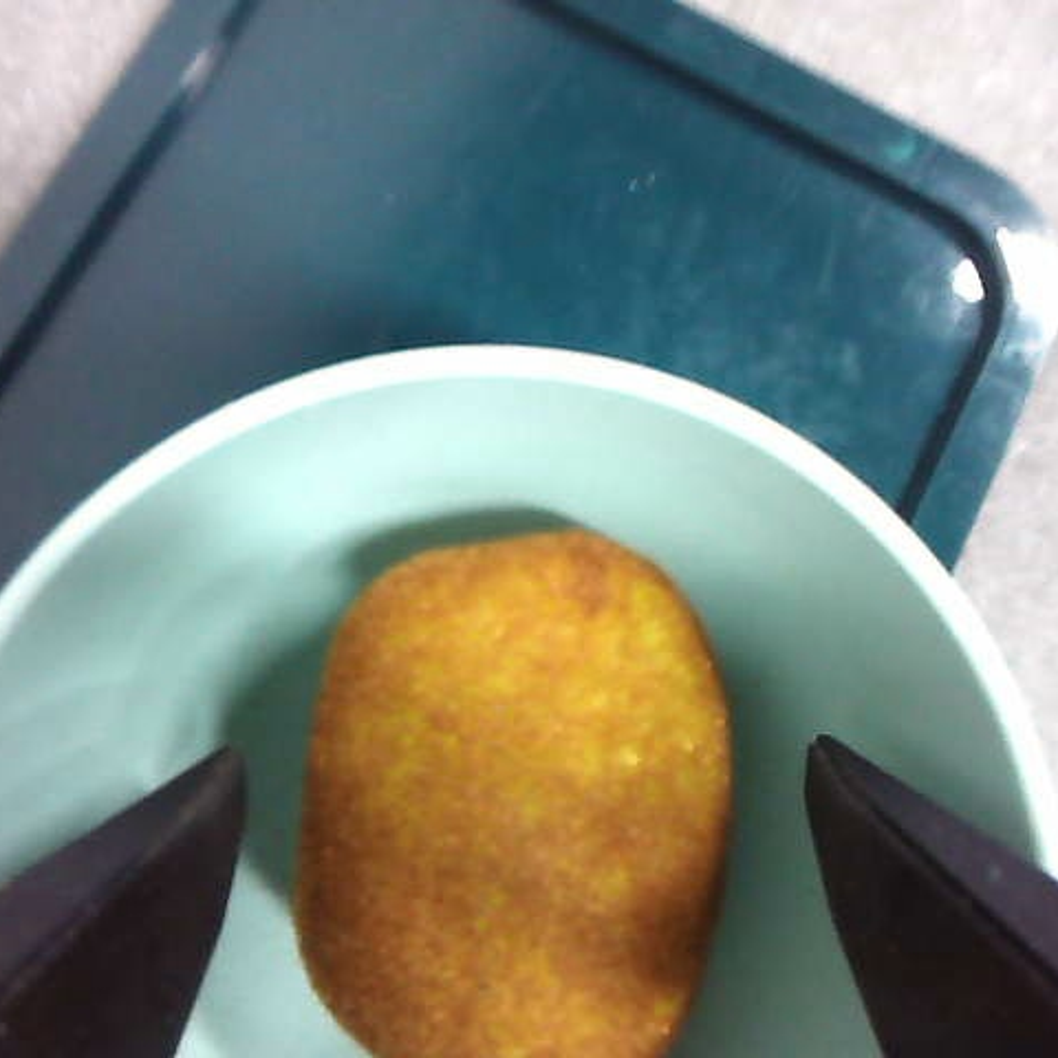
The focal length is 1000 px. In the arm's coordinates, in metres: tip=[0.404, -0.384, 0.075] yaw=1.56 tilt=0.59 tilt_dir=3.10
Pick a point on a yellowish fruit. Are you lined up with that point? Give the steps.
Yellowish fruit: at (514, 792)
Where the gripper would land: (538, 770)
Offset right in the picture: about -0.003 m
Offset up in the picture: about -0.002 m
Picture right, in the arm's axes = (cos(yaw), sin(yaw)) = (cos(1.56), sin(1.56)) = (0.011, 1.000)
Picture up, in the arm's axes = (-sin(yaw), cos(yaw)) = (-1.000, 0.011)
Move = offset right * picture right + offset up * picture up = -0.003 * (0.011, 1.000) + (-0.002) * (-1.000, 0.011) = (0.002, -0.003) m
Goal = tip + move = (0.404, -0.384) + (0.002, -0.003) = (0.406, -0.387) m
Distance to move = sqrt(0.002^2 + (-0.003)^2) = 0.004 m
Lined up (within 0.02 m)? 0.004 < 0.02, so yes
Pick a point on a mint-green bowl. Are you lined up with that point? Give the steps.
Mint-green bowl: at (137, 642)
Where the gripper would land: (538, 770)
Offset right in the picture: about -0.049 m
Offset up in the picture: about 0.015 m
Picture right, in the arm's axes = (cos(yaw), sin(yaw)) = (cos(1.56), sin(1.56)) = (0.011, 1.000)
Picture up, in the arm's axes = (-sin(yaw), cos(yaw)) = (-1.000, 0.011)
Move = offset right * picture right + offset up * picture up = -0.049 * (0.011, 1.000) + 0.015 * (-1.000, 0.011) = (-0.016, -0.049) m
Goal = tip + move = (0.404, -0.384) + (-0.016, -0.049) = (0.388, -0.433) m
Distance to move = sqrt((-0.016)^2 + (-0.049)^2) = 0.052 m
Lined up (within 0.02 m)? 0.052 >= 0.02, so no
